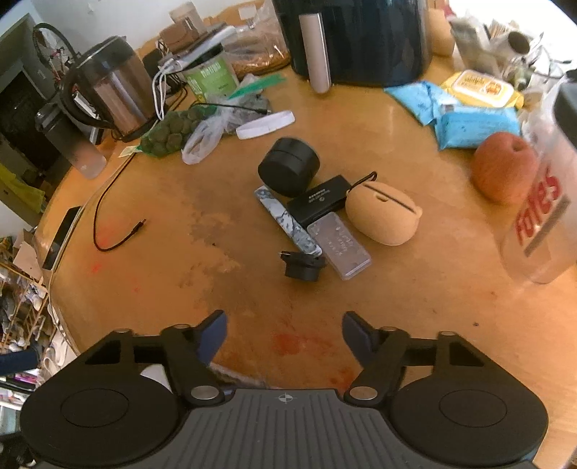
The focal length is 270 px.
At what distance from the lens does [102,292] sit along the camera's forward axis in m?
0.328

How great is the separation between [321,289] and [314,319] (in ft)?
0.095

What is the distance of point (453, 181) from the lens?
0.842ft

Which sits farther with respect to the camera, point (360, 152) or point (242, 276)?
point (360, 152)

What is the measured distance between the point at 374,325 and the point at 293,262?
89 millimetres

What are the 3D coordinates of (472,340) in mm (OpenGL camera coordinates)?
(158, -75, -180)

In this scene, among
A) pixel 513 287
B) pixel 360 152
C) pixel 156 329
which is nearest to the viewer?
pixel 513 287

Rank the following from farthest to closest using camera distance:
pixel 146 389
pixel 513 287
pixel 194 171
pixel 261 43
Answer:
pixel 261 43 > pixel 194 171 > pixel 513 287 > pixel 146 389

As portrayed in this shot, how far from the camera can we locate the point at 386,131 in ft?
1.050

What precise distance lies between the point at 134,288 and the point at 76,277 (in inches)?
6.92

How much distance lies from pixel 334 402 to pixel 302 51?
497mm

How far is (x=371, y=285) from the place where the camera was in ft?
0.762

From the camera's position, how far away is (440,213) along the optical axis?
0.244 m

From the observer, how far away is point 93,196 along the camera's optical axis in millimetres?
479

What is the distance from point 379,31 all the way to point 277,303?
0.404m

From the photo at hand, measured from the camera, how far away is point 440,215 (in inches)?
9.57

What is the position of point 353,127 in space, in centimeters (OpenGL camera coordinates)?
(9.5, 17.1, -33.9)

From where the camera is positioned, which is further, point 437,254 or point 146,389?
point 437,254

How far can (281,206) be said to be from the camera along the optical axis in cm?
28.8

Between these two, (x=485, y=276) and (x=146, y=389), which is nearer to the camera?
(x=146, y=389)

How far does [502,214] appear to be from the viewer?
22.0cm

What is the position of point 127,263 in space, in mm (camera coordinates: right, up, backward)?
(-225, -17, -338)

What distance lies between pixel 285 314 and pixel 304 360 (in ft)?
0.152
